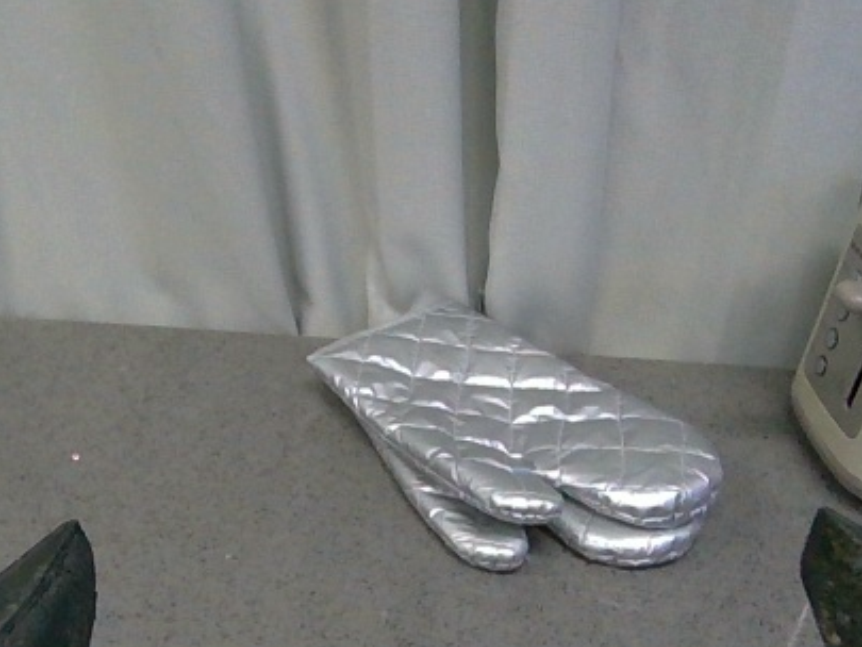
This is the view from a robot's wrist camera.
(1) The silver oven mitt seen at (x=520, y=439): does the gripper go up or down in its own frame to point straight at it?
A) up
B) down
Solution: B
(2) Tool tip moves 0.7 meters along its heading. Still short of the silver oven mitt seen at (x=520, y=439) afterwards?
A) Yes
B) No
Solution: B
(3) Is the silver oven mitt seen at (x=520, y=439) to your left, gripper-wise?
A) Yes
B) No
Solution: B
